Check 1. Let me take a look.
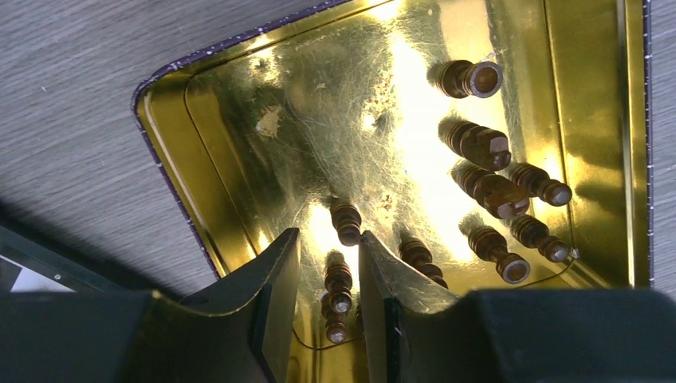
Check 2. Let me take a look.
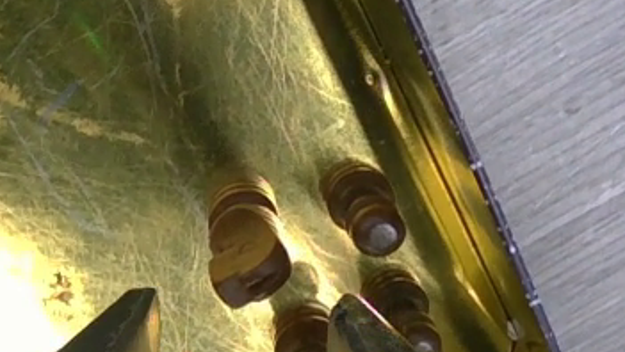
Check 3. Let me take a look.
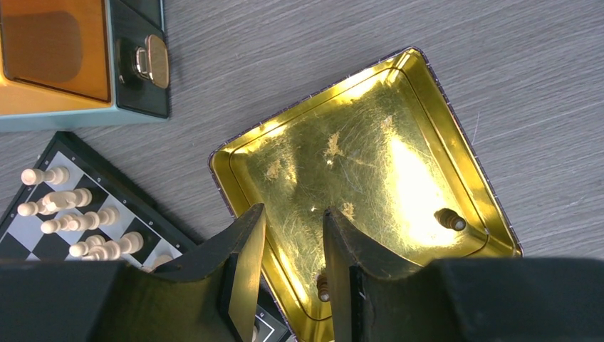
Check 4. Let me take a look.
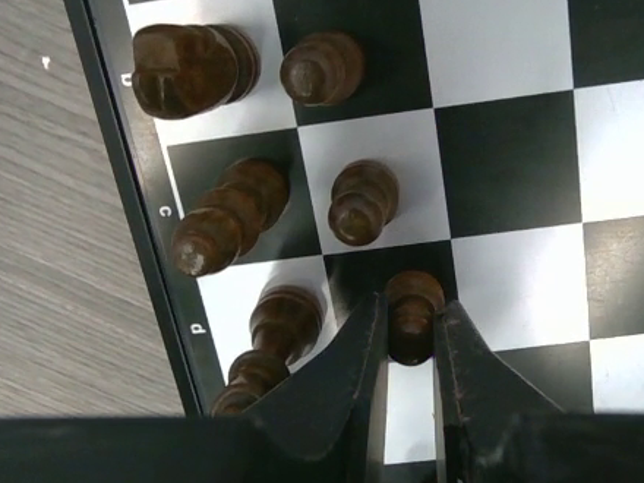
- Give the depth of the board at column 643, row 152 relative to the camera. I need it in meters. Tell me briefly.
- About 0.135 m from the camera.
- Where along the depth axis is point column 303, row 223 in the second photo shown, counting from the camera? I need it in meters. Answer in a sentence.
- The camera is 0.189 m from point column 303, row 223 in the second photo shown.
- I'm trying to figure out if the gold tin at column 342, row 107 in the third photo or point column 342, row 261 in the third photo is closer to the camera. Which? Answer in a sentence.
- It looks like point column 342, row 261 in the third photo is nearer.
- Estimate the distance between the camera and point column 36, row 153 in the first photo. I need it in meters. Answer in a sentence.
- It's 0.168 m away.
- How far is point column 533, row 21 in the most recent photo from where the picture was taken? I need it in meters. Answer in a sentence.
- I'd say 0.131 m.
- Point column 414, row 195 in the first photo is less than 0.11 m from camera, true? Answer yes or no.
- no
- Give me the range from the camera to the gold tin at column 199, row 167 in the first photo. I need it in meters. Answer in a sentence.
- The camera is 0.150 m from the gold tin at column 199, row 167 in the first photo.
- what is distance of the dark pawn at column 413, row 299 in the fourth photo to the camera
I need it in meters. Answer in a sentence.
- Its depth is about 0.141 m.
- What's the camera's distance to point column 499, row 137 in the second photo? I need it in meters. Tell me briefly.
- Estimated at 0.190 m.
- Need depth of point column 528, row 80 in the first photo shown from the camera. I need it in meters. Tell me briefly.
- 0.164 m, roughly.
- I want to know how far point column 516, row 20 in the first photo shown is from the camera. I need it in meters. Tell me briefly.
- Estimated at 0.155 m.
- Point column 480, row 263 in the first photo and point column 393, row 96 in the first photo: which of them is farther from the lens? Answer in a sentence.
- Point column 480, row 263 in the first photo is deeper.
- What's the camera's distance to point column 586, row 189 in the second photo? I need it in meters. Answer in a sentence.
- I'd estimate 0.197 m.
